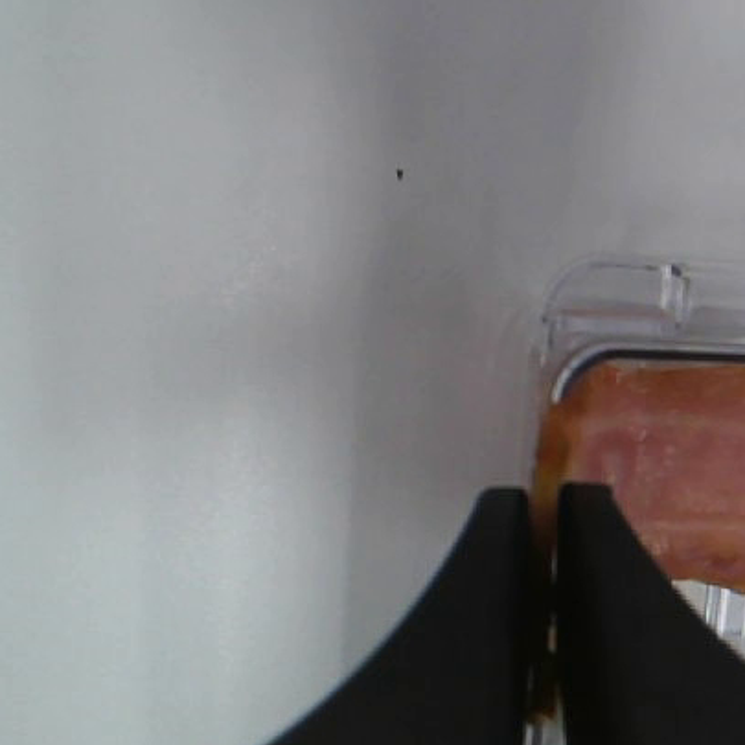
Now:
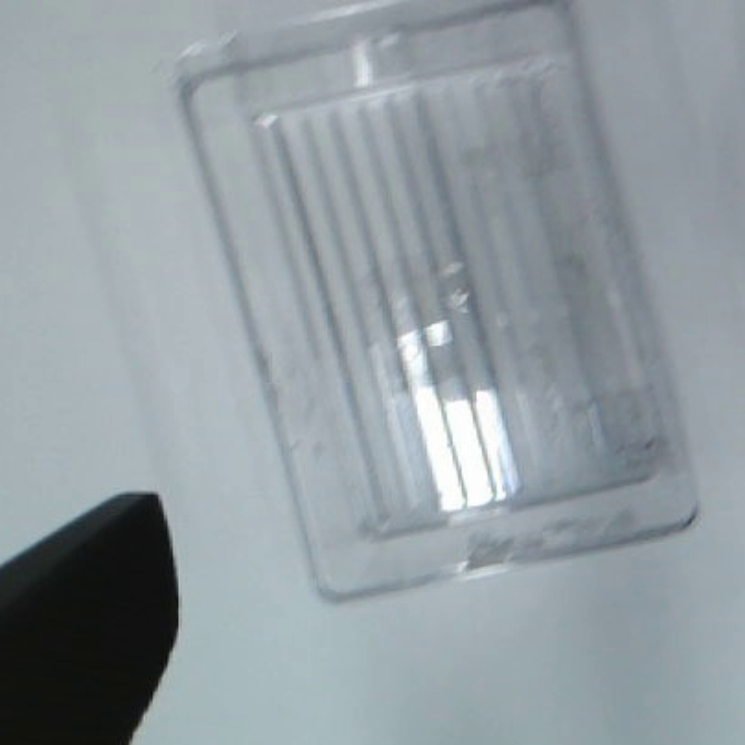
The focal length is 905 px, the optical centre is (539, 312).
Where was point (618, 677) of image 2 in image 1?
out of view
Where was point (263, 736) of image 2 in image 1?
out of view
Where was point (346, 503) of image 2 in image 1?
out of view
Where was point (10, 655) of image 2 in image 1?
on the gripper
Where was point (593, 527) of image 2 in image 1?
out of view
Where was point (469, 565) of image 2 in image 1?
out of view
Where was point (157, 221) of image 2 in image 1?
[293, 473]
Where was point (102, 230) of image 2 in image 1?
[176, 467]
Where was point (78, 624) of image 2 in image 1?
on the gripper
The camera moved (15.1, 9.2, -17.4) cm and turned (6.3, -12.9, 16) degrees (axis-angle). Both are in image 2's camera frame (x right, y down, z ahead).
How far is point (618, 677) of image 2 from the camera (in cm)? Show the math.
Same point in image 1: out of view, so can't triangulate
Estimated depth ≈ 35.6 cm
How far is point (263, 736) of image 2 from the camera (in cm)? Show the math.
Same point in image 1: out of view, so can't triangulate
Estimated depth ≈ 35.7 cm
